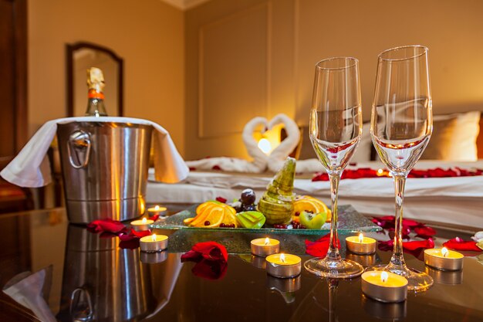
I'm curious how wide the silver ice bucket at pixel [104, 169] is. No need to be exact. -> approximately 0.16 metres
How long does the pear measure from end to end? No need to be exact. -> approximately 0.11 metres
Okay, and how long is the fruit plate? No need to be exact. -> approximately 0.36 metres
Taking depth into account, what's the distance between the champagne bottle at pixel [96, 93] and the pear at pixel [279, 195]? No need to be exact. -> approximately 0.42 metres
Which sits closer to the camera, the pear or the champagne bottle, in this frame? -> the pear
